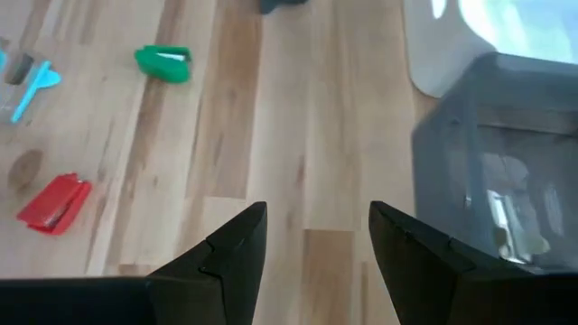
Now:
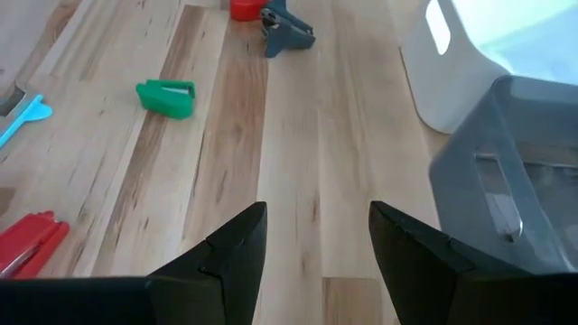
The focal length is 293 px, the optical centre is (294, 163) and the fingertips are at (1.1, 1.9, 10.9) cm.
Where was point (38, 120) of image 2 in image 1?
[50, 86]
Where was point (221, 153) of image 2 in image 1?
[217, 117]
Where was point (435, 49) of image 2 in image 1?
[431, 10]
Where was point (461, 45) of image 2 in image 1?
[452, 16]
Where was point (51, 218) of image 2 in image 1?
[76, 179]
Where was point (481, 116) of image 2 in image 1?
[458, 93]
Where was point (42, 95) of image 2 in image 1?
[49, 61]
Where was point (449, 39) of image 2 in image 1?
[444, 4]
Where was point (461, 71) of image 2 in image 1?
[451, 40]
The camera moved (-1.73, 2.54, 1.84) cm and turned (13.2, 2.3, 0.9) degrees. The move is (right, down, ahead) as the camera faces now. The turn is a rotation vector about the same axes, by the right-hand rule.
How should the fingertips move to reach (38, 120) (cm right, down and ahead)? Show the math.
Same point in image 1: (50, 86)
Lens distortion: small
With the camera's turn undone = (50, 86) rotated by (-13.2, -2.3, -0.9) degrees = (37, 158)
Shift in y = 158 - 120 = 38 px
Pixels from centre = 158 - 163 = -5 px
Depth = (focal length · move down - pixels from centre · move ahead) / shift = (293 · 2.54 - (-5) · 1.84) / 38 = (744.22 - (-9.2)) / 38 = 753.42 / 38 = 19.8 cm
Right of the camera ≈ -17.6 cm
Down from the camera ≈ -3.0 cm
From the fingertips = (right, down, depth) - fingertips = (-17.6, -3.0, 19.8) - (1.1, 1.9, 10.9) = (-18.7, -4.9, 8.9) cm
Would closing now pinch that exact spot? no
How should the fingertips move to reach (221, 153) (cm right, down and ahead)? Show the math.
Same point in image 1: (217, 117)
Lens distortion: small
With the camera's turn undone = (217, 117) rotated by (-13.2, -2.3, -0.9) degrees = (205, 186)
Shift in y = 186 - 153 = 33 px
Pixels from centre = 186 - 163 = 23 px
Depth = (focal length · move down - pixels from centre · move ahead) / shift = (293 · 2.54 - 23 · 1.84) / 33 = (744.22 - 42.32) / 33 = 701.9 / 33 = 21.3 cm
Right of the camera = (x - centre x) · depth / focal length = (221 - 294) · 21.3 / 293 = -5.3 cm
Down from the camera = (y - centre y) · depth / focal length = (153 - 163) · 21.3 / 293 = -0.7 cm
From the fingertips = (right, down, depth) - fingertips = (-5.3, -0.7, 21.3) - (1.1, 1.9, 10.9) = (-6.4, -2.6, 10.4) cm
Would closing now pinch that exact spot? no
